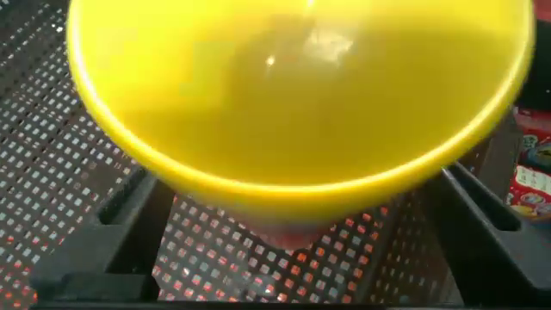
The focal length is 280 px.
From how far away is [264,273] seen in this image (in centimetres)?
23.1
